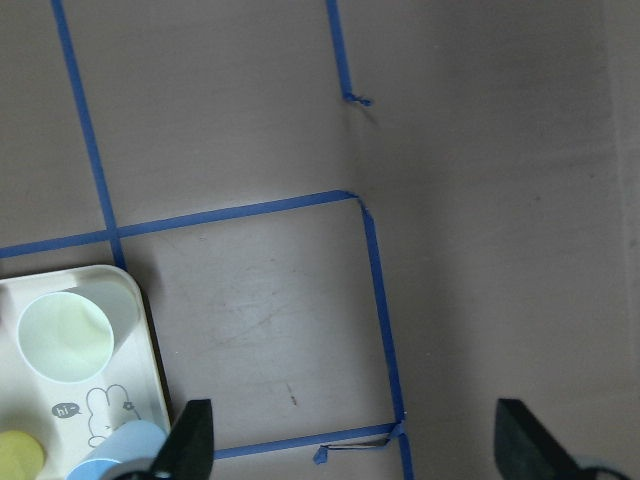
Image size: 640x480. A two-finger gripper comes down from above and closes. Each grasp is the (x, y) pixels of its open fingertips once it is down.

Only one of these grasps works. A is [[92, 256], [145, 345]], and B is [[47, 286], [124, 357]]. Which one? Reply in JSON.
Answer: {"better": "B", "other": "slips"}

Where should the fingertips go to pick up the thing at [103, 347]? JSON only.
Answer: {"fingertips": [[54, 281], [118, 363]]}

